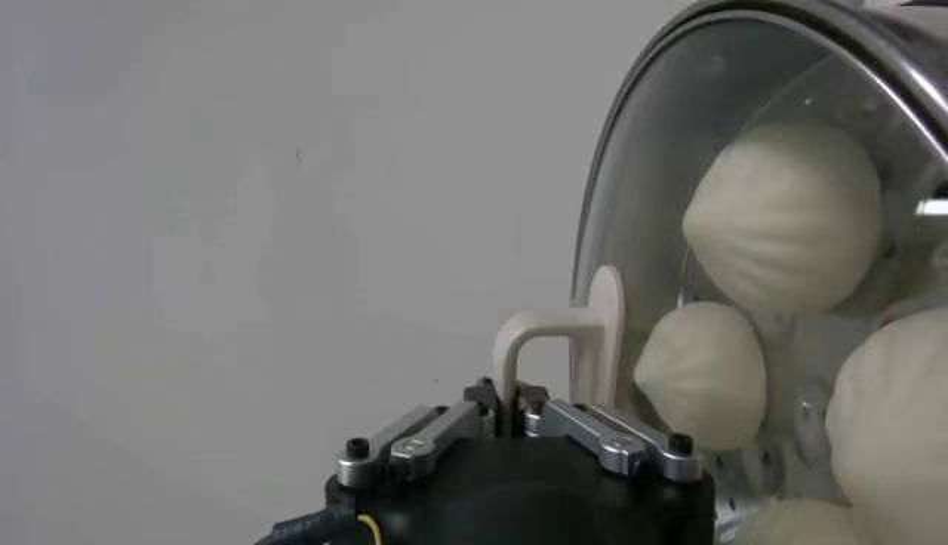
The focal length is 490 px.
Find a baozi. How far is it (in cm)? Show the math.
Location: (781, 215)
Endpoints: (777, 311), (786, 123)
Apparent size = sqrt((786 - 777)^2 + (311 - 123)^2) = 188 px
True size ≈ 7.5 cm
Depth = focal length * true size / apparent size = 490 * 7.5 / 188 = 19.5 cm
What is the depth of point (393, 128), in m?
0.47
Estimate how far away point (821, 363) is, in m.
0.21
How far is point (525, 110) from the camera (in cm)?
47.0
